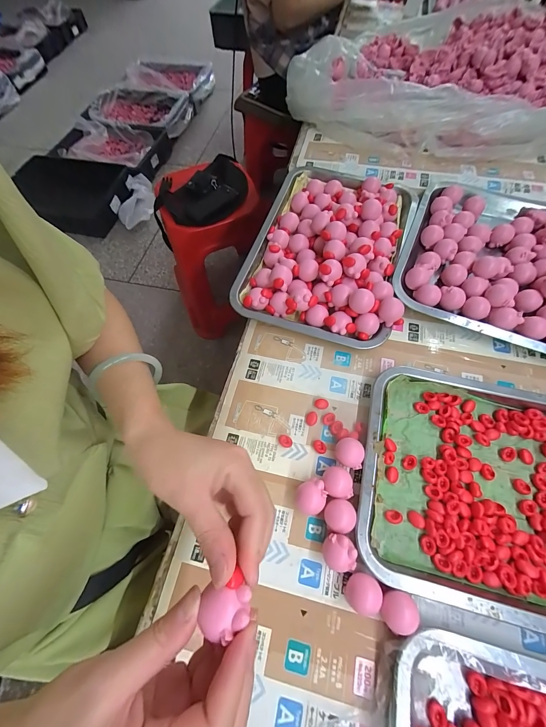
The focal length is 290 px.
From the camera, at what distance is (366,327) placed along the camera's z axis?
0.350 metres

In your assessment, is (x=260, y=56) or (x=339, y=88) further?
(x=260, y=56)

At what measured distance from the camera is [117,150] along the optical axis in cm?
207.7

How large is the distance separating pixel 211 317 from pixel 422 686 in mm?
1096

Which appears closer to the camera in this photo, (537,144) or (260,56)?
(537,144)

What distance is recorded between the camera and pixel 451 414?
0.318 m

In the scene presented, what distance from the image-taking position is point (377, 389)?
0.323 metres

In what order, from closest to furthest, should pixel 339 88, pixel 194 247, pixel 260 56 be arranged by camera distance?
pixel 339 88 < pixel 194 247 < pixel 260 56

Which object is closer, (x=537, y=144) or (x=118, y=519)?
(x=118, y=519)

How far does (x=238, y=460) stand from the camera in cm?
18.9

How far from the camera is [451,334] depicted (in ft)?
1.232

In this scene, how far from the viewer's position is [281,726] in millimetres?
226

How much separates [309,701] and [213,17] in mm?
2578

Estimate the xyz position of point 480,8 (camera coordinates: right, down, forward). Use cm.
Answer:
(49.2, -84.3, 68.7)

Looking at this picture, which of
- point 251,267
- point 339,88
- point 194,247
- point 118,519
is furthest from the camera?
point 194,247

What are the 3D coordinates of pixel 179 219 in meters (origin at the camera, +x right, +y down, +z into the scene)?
(-0.273, -0.422, 0.846)

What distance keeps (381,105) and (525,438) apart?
55.1 cm

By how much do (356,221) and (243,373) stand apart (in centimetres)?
27.3

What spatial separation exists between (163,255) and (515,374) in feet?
5.356

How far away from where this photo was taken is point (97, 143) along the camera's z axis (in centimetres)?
197.6

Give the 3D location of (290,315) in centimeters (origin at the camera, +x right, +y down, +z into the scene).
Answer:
(2.4, -6.5, 38.9)

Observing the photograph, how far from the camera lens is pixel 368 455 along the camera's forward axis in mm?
293

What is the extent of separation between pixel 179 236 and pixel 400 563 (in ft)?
3.114
